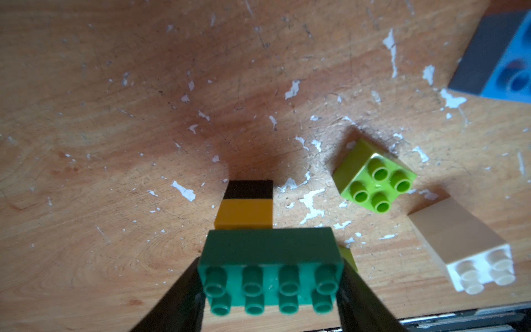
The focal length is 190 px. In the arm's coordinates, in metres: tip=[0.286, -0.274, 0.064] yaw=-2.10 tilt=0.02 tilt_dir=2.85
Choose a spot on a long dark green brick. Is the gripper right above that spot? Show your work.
Long dark green brick: at (268, 252)
Going straight down, the gripper lands at: (268, 266)
Gap right in the image ≈ 0.000 m
Gap up in the image ≈ 0.015 m
Image right, in the arm's axes = (cos(yaw), sin(yaw)) = (cos(-2.10), sin(-2.10)) = (-0.505, -0.863)
Image up, in the arm's axes = (-sin(yaw), cos(yaw)) = (0.863, -0.505)
Move = gap right × image right + gap up × image up = 0.000 × (-0.505, -0.863) + 0.015 × (0.863, -0.505) = (0.013, -0.008) m
Goal = tip + move = (0.286, -0.274) + (0.013, -0.008) = (0.299, -0.282) m
Length of the move = √(0.013² + (-0.008)²) = 0.015 m
Lined up (within 0.02 m)? 0.015 < 0.02, so yes
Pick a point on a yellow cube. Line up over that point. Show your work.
Yellow cube: at (244, 214)
Going straight down, the gripper lands at: (268, 266)
Gap right in the image ≈ -0.014 m
Gap up in the image ≈ 0.015 m
Image right, in the arm's axes = (cos(yaw), sin(yaw)) = (cos(-2.10), sin(-2.10)) = (-0.505, -0.863)
Image up, in the arm's axes = (-sin(yaw), cos(yaw)) = (0.863, -0.505)
Move = gap right × image right + gap up × image up = -0.014 × (-0.505, -0.863) + 0.015 × (0.863, -0.505) = (0.020, 0.005) m
Goal = tip + move = (0.286, -0.274) + (0.020, 0.005) = (0.306, -0.269) m
Length of the move = √(0.020² + 0.005²) = 0.021 m
Lined up before moving (within 0.02 m)? 0.021 ≥ 0.02, so no
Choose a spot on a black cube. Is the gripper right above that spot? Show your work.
Black cube: at (248, 189)
Going straight down, the gripper lands at: (268, 266)
Gap right in the image ≈ -0.013 m
Gap up in the image ≈ 0.016 m
Image right, in the arm's axes = (cos(yaw), sin(yaw)) = (cos(-2.10), sin(-2.10)) = (-0.505, -0.863)
Image up, in the arm's axes = (-sin(yaw), cos(yaw)) = (0.863, -0.505)
Move = gap right × image right + gap up × image up = -0.013 × (-0.505, -0.863) + 0.016 × (0.863, -0.505) = (0.020, 0.003) m
Goal = tip + move = (0.286, -0.274) + (0.020, 0.003) = (0.306, -0.271) m
Length of the move = √(0.020² + 0.003²) = 0.02022 m
Lined up (within 0.02 m)? 0.02022 ≥ 0.02, so no
